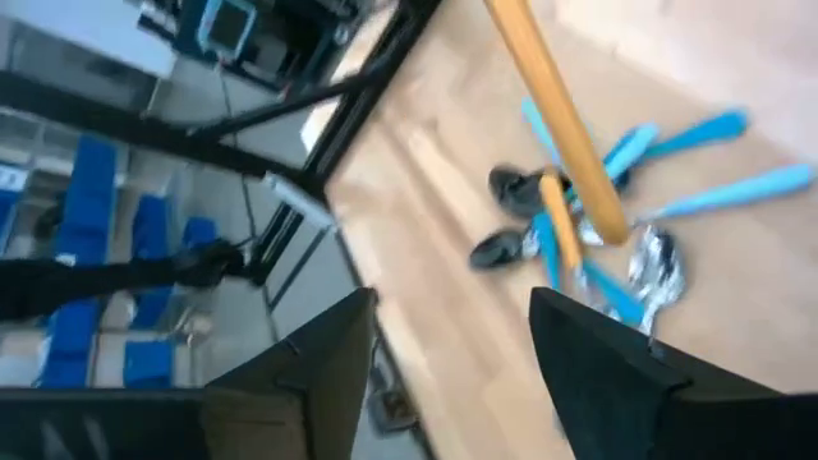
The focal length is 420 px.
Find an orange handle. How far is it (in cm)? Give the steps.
Pixel: (550, 183)
Opposite edges: (545, 173), (575, 267)
Apparent size = √((575 - 545)² + (267 - 173)²) = 99 px
Real size ≈ 9.4 cm
Distance = focal length · real size / apparent size = 420 · 9.4 / 99 = 39.9 cm
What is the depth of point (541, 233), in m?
0.401
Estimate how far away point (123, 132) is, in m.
0.551
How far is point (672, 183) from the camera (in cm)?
33.5
